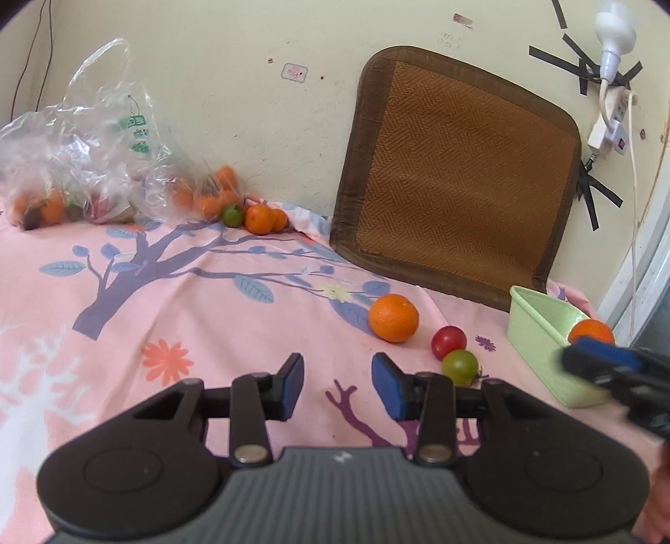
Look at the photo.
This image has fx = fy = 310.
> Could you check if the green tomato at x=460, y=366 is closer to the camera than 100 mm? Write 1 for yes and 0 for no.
0
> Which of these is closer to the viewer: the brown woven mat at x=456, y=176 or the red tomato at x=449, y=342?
the red tomato
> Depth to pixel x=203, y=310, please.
202 mm
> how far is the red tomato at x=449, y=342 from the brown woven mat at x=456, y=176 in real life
280 mm
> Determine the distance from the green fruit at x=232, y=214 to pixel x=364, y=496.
360 mm
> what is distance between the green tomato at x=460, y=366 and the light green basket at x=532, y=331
128 mm
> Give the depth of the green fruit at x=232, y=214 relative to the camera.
355 mm
